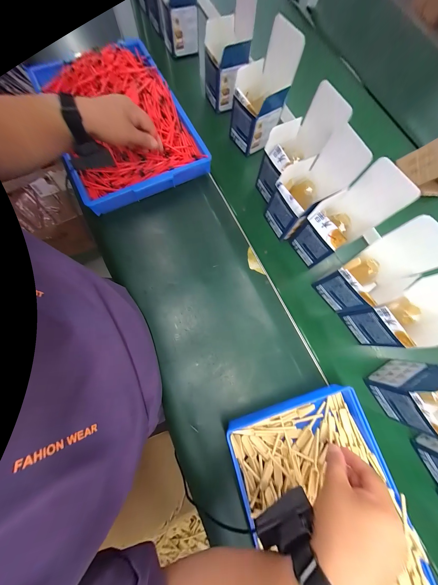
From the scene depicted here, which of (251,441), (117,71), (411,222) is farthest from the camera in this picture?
(117,71)

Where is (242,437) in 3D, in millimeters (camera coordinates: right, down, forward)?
(39, 243, 316)

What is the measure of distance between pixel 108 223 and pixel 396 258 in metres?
0.546

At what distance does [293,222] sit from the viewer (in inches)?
14.58

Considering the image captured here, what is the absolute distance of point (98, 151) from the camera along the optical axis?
14.10 inches

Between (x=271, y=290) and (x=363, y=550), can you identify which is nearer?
(x=363, y=550)

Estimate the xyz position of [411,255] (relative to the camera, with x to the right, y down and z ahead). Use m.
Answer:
(0.301, -0.058, 0.295)

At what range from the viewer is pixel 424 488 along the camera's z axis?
0.370 metres

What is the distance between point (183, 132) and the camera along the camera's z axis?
1.407ft

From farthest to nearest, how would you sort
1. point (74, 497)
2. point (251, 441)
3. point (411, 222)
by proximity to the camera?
point (251, 441) > point (411, 222) > point (74, 497)

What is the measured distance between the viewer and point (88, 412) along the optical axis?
205mm

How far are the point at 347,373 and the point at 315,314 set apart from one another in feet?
0.484

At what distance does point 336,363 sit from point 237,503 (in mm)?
335

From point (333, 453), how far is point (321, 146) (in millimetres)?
499

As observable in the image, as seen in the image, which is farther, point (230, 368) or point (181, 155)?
point (181, 155)

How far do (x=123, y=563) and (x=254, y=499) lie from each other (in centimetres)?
18.9

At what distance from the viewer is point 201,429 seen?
340mm

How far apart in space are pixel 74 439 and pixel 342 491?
301 millimetres

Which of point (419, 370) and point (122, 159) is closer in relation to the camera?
point (419, 370)

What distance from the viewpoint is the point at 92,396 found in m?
0.215

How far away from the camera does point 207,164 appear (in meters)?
0.422

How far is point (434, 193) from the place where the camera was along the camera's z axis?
0.473m

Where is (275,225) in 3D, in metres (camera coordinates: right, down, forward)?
(0.127, -0.152, 0.428)
